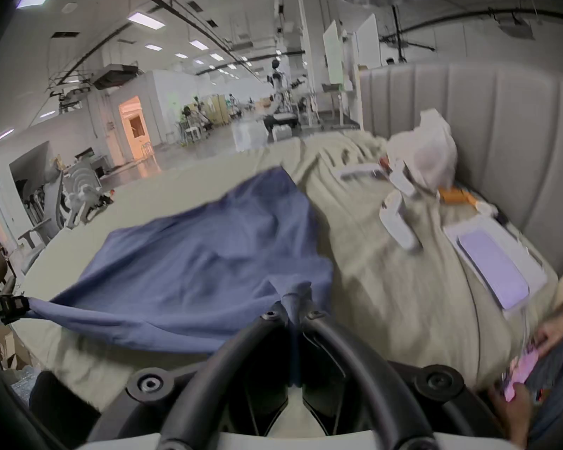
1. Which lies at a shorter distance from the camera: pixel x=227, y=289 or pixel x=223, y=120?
pixel x=227, y=289
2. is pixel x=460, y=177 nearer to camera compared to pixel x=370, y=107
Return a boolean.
True
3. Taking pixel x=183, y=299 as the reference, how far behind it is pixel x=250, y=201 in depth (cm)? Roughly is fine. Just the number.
19
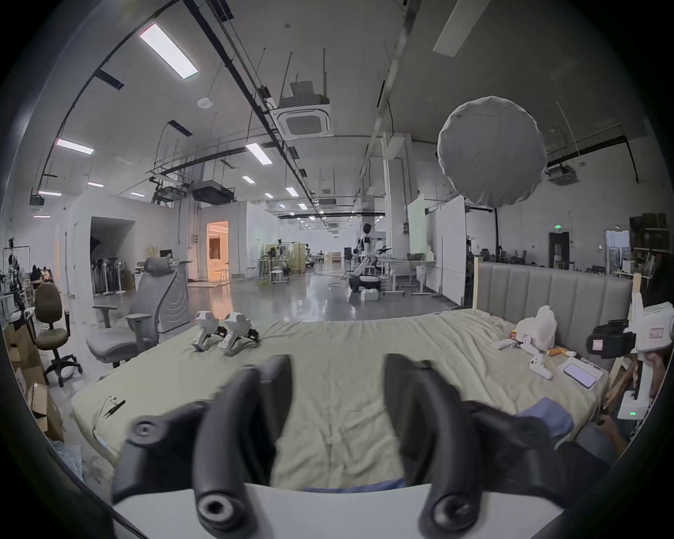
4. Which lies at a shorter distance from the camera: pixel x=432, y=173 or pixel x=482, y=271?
pixel x=482, y=271
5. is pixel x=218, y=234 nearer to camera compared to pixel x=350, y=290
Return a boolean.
False
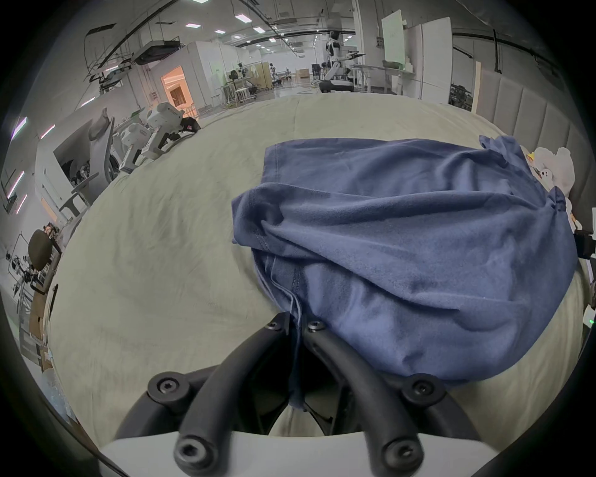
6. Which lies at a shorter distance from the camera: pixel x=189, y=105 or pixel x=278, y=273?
pixel x=278, y=273
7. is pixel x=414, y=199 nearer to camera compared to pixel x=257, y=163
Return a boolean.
True
